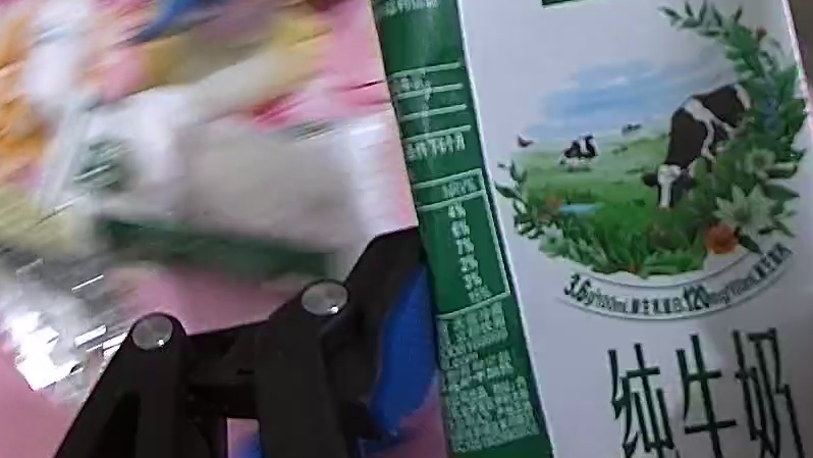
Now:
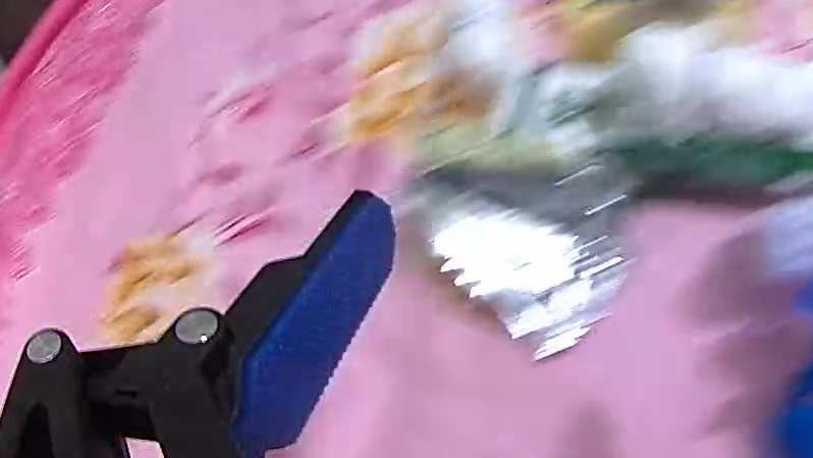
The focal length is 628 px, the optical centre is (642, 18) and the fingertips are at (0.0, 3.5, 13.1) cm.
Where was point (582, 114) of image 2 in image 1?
[108, 172]
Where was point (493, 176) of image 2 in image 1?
[18, 245]
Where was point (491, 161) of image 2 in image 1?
[12, 232]
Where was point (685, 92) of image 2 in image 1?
[171, 173]
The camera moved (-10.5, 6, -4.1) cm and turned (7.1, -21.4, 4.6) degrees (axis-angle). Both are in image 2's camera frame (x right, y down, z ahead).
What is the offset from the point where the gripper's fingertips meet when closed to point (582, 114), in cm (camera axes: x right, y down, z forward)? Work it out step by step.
Match in image 1: (108, 172)
Lens distortion: too large to triangulate
Estimated depth ≈ 28.1 cm
Right of the camera = (x - centre x) * depth / focal length = (582 - 642) * 28.1 / 628 = -2.7 cm
Down from the camera = (y - centre y) * depth / focal length = (114 - 18) * 28.1 / 628 = 4.3 cm
From the fingertips = (right, down, depth) - fingertips = (-2.7, 4.3, 28.1) - (0.0, 3.5, 13.1) = (-2.7, 0.8, 15.0) cm
Is that point where the fingertips would close? no
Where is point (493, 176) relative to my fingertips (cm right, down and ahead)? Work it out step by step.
Match in image 1: (18, 245)
Lens distortion: too large to triangulate
Estimated depth ≈ 23.3 cm
Right of the camera ≈ -5.8 cm
Down from the camera ≈ 6.1 cm
From the fingertips = (right, down, depth) - fingertips = (-5.8, 6.1, 23.3) - (0.0, 3.5, 13.1) = (-5.8, 2.6, 10.2) cm
Is that point where the fingertips would close? no
